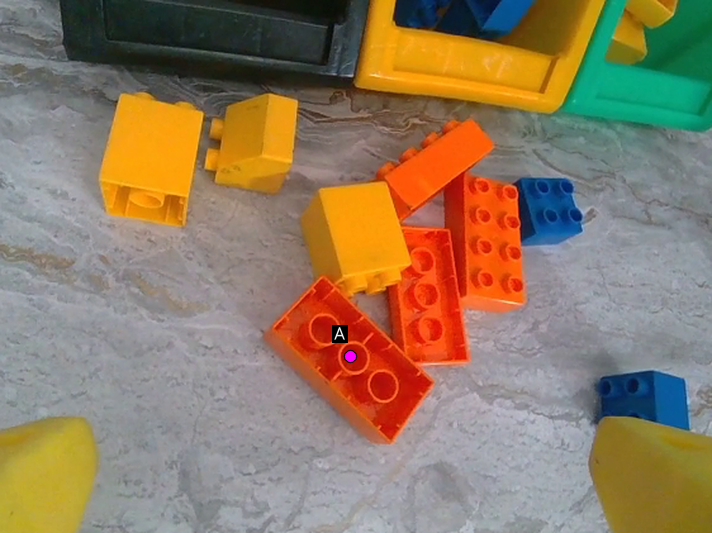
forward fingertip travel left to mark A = 0.097 meters.
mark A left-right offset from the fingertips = Right by 0.004 meters.
